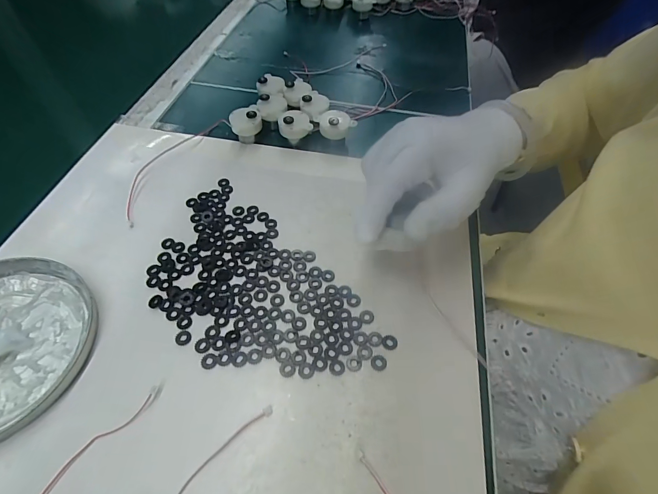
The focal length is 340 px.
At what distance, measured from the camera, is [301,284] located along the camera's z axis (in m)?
0.269

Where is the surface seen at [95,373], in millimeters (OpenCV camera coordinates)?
(-154, 83, 225)

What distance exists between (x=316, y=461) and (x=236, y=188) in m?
0.234

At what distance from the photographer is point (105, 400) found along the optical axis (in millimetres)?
216

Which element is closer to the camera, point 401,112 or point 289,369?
point 289,369

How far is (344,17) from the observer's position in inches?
21.35

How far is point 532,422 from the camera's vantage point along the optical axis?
0.247 m

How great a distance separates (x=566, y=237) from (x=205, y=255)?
0.264 metres

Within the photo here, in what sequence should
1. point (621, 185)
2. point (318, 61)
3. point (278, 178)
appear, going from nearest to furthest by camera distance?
point (621, 185) → point (278, 178) → point (318, 61)

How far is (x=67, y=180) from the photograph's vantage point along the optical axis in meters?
0.320

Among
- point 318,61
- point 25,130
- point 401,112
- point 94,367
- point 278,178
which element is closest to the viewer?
point 94,367

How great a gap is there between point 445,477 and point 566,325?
12.2 centimetres

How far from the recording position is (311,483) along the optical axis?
0.643 ft

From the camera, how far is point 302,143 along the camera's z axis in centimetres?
35.7

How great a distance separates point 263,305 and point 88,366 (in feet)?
0.394

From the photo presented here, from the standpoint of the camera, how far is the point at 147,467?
0.647ft

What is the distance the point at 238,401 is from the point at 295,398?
0.037 m

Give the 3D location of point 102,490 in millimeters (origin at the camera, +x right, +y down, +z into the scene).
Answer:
(-125, 135, 189)

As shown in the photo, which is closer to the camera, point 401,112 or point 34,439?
point 34,439

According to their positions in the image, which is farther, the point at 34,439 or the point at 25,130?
the point at 25,130

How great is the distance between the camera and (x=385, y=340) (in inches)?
9.51

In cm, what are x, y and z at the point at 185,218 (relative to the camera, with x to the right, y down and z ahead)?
(-12.7, -2.5, 30.3)

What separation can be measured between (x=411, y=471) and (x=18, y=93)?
979mm
